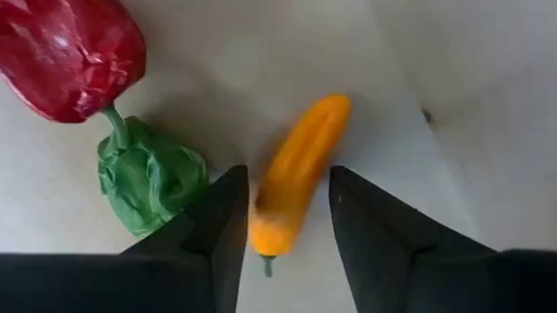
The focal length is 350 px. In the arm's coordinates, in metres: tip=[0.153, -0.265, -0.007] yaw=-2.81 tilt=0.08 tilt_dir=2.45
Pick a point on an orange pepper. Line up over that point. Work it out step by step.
Orange pepper: pixel (298, 169)
Going straight down, the gripper lands at: (293, 184)
Gap right in the picture ≈ 0.001 m
Gap up in the picture ≈ 0.007 m
Picture right, in the arm's axes = (cos(yaw), sin(yaw)) = (cos(-2.81), sin(-2.81)) = (-0.946, -0.326)
Picture up, in the arm's axes = (-sin(yaw), cos(yaw)) = (0.326, -0.946)
Move = gap right × picture right + gap up × picture up = 0.001 × (-0.946, -0.326) + 0.007 × (0.326, -0.946) = (0.001, -0.007) m
Target = tip + move = (0.153, -0.265) + (0.001, -0.007) = (0.154, -0.272) m
Distance to move = √(0.001² + (-0.007)²) = 0.007 m
Lined up already (within 0.02 m)? 0.007 < 0.02, so yes
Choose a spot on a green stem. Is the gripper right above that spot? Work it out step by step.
Green stem: pixel (114, 121)
Going straight down, the gripper lands at: (293, 184)
Gap right in the picture ≈ -0.046 m
Gap up in the picture ≈ 0.027 m
Picture right, in the arm's axes = (cos(yaw), sin(yaw)) = (cos(-2.81), sin(-2.81)) = (-0.946, -0.326)
Picture up, in the arm's axes = (-sin(yaw), cos(yaw)) = (0.326, -0.946)
Move = gap right × picture right + gap up × picture up = -0.046 × (-0.946, -0.326) + 0.027 × (0.326, -0.946) = (0.052, -0.011) m
Target = tip + move = (0.153, -0.265) + (0.052, -0.011) = (0.205, -0.276) m
Distance to move = √(0.052² + (-0.011)²) = 0.053 m
Lined up (within 0.02 m)? 0.053 ≥ 0.02, so no
